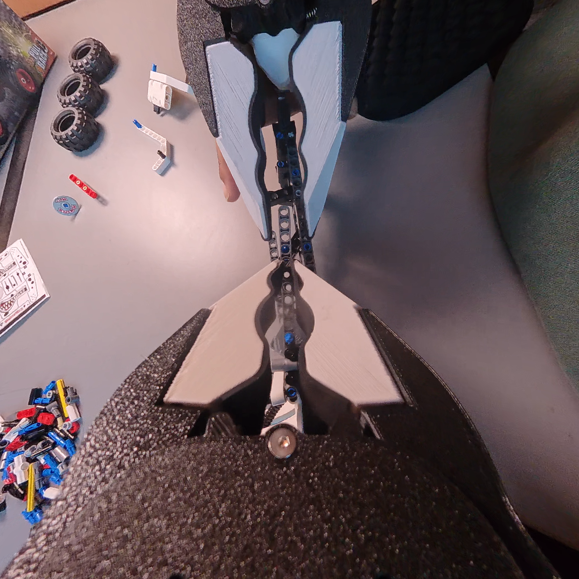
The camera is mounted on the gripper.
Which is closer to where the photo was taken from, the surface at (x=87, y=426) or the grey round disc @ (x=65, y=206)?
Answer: surface at (x=87, y=426)
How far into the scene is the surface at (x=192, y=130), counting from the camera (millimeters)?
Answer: 295
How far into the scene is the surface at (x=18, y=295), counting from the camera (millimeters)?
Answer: 293
